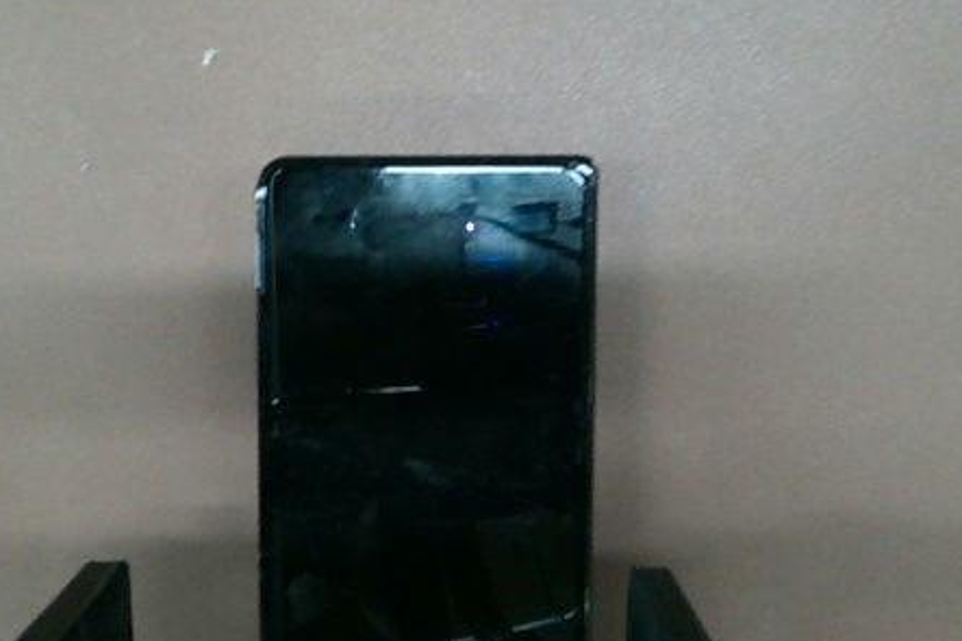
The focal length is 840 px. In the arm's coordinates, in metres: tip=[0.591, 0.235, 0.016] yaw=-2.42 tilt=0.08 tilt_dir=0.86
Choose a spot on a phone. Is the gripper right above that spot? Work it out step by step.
Phone: pixel (424, 283)
Going straight down, the gripper lands at: (389, 560)
Offset right in the picture ≈ 0.008 m
Offset up in the picture ≈ 0.057 m
Picture right, in the arm's axes = (cos(yaw), sin(yaw)) = (cos(-2.42), sin(-2.42)) = (-0.751, -0.661)
Picture up, in the arm's axes = (-sin(yaw), cos(yaw)) = (0.661, -0.751)
Move = offset right * picture right + offset up * picture up = 0.008 * (-0.751, -0.661) + 0.057 * (0.661, -0.751) = (0.032, -0.048) m
Goal = tip + move = (0.591, 0.235) + (0.032, -0.048) = (0.623, 0.187) m
Length of the move = sqrt(0.032^2 + (-0.048)^2) = 0.058 m
Lined up (within 0.02 m)? 0.058 >= 0.02, so no
